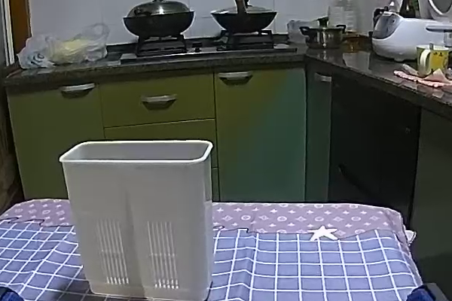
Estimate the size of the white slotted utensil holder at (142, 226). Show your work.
True size ≈ 16.8 cm
Opposite edges: (136, 141), (136, 299)
Size in the image = 299 - 141 = 158 px
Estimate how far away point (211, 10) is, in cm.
232.6
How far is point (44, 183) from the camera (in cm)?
196.9
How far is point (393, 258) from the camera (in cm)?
51.8
